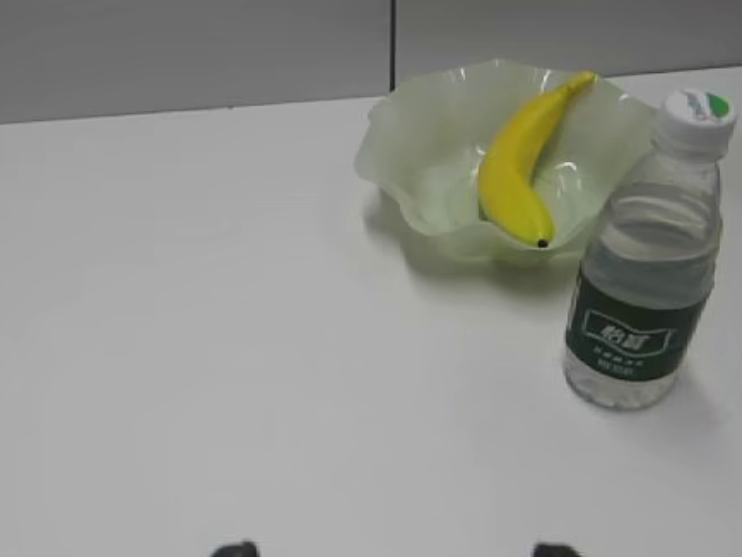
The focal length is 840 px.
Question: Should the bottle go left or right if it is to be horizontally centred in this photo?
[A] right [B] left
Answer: B

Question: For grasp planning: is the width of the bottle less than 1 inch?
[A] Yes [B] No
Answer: B

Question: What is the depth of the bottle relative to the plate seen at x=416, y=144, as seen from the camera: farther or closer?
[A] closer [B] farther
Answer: A

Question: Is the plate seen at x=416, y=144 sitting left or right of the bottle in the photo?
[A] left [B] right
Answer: A

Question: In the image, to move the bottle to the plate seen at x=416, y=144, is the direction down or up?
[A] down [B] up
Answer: B

